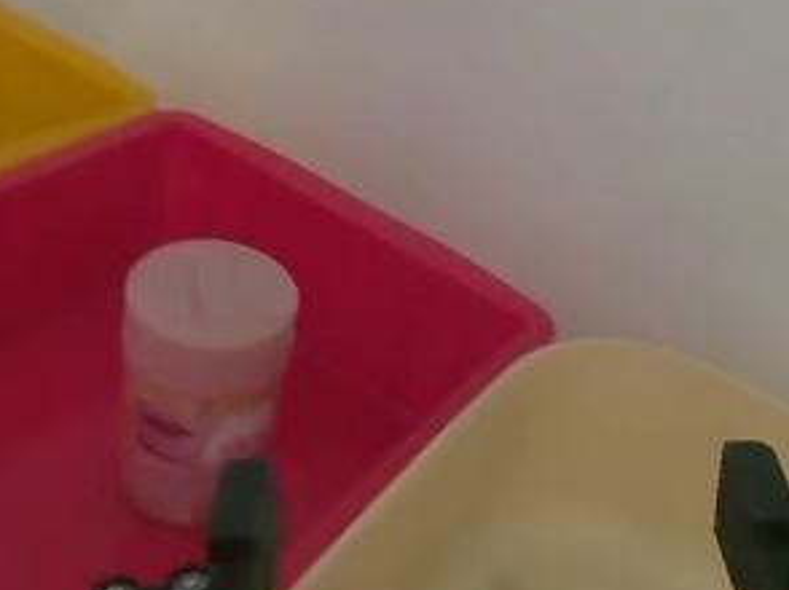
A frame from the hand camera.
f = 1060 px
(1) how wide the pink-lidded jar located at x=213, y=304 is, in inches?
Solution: I'd say 1.7 inches.
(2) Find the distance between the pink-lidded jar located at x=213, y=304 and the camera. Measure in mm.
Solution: The camera is 303 millimeters from the pink-lidded jar located at x=213, y=304.
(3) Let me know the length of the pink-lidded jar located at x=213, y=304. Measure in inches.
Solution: around 3.5 inches
